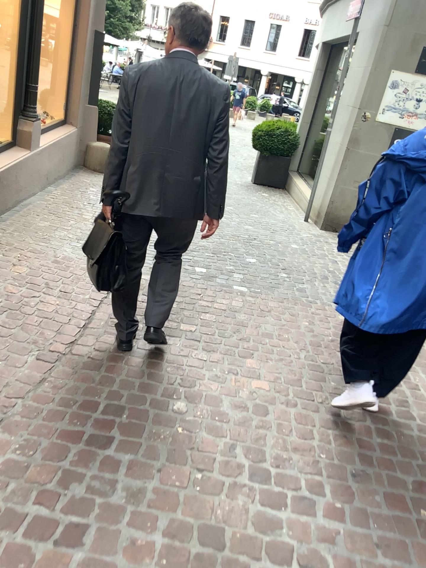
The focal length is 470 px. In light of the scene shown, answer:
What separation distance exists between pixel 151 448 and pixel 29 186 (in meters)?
3.56

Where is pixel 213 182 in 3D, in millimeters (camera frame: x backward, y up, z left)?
(-2154, 439, -3)

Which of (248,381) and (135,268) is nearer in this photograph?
(135,268)

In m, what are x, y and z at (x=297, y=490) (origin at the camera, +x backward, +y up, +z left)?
(-1.77, -0.80, -0.32)

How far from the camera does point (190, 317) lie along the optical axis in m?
3.09

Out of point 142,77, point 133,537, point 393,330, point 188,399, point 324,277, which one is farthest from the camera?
point 324,277

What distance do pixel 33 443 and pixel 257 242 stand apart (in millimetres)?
3479

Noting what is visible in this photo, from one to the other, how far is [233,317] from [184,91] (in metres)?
1.62

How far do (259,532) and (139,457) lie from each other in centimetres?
52

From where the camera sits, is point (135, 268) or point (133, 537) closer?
point (133, 537)

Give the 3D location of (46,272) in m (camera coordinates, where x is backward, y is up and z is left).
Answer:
(-3.21, 0.03, 1.13)

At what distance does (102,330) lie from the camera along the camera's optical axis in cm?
268

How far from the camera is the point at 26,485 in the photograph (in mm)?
1570

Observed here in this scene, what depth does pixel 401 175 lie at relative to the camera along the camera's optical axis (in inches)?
73.7

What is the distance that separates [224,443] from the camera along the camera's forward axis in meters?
1.94

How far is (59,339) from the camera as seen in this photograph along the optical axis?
2494 millimetres

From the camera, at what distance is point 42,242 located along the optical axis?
12.3 feet

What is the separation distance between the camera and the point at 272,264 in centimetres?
435

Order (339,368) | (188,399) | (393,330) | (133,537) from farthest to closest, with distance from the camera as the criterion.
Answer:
(339,368)
(188,399)
(393,330)
(133,537)

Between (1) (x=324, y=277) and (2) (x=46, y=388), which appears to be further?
(1) (x=324, y=277)

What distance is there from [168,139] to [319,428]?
4.79 feet

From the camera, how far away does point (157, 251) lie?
2.38 m

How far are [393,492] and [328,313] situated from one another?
71.6 inches
